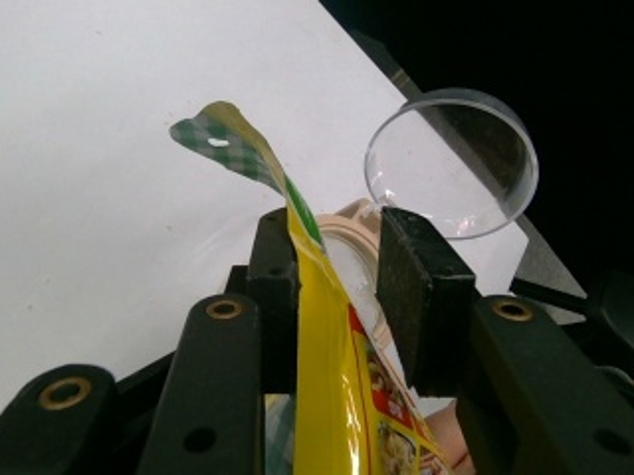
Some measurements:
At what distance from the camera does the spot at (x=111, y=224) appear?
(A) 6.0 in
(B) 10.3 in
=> (B) 10.3 in
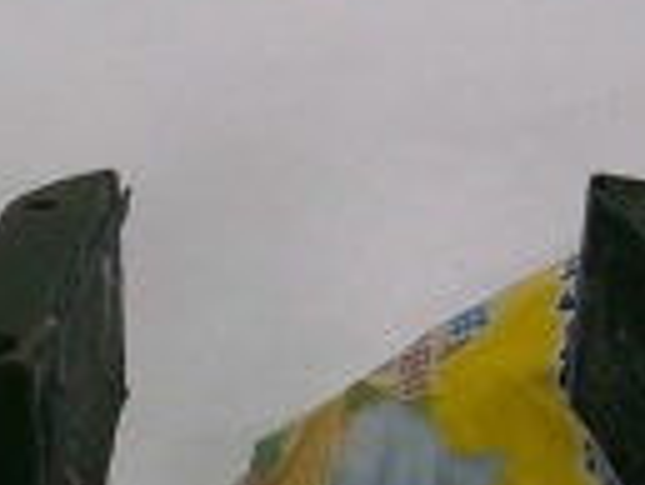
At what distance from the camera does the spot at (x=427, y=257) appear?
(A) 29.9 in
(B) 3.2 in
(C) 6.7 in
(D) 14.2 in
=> (D) 14.2 in
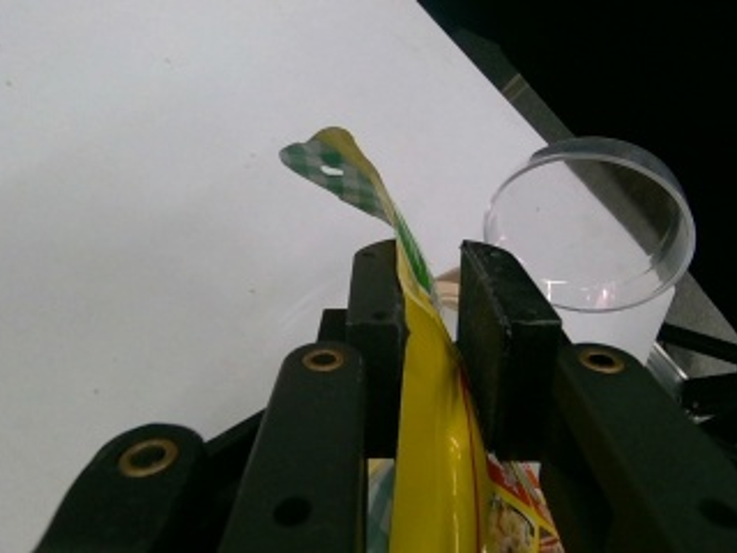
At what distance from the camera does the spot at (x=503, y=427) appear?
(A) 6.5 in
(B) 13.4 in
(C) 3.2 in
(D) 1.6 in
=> (C) 3.2 in
